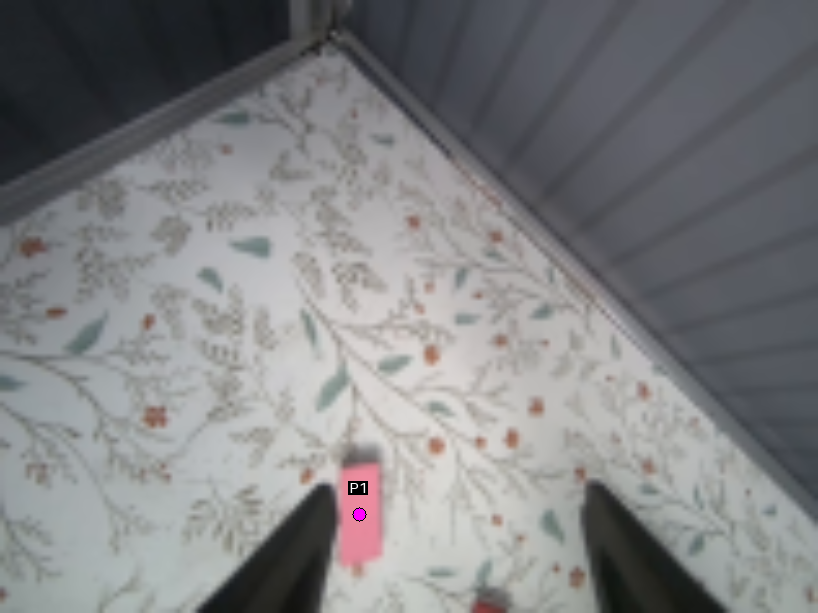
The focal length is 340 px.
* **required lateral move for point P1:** Left
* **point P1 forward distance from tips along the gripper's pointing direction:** 0.095 m
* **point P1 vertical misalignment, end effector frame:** 0.149 m down
